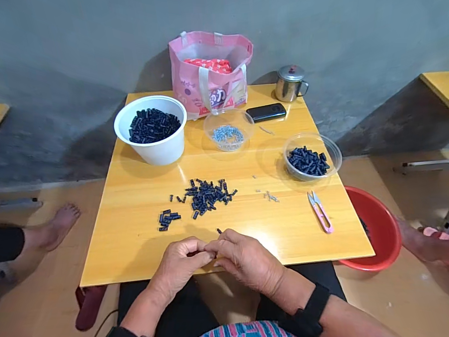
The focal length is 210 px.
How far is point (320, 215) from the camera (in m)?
0.486
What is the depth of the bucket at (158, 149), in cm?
56.4
